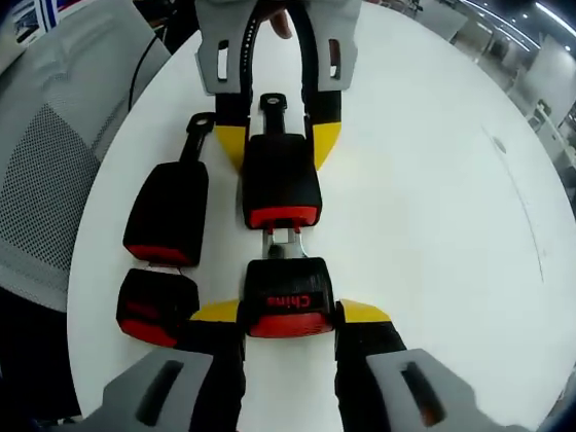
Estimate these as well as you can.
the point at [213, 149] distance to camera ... 18.0 cm
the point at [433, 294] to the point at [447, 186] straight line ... 12.4 cm
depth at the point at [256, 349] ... 11.6 cm
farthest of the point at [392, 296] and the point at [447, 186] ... the point at [447, 186]
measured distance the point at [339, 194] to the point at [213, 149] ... 11.6 cm
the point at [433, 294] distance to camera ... 13.9 cm
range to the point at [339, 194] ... 17.3 cm
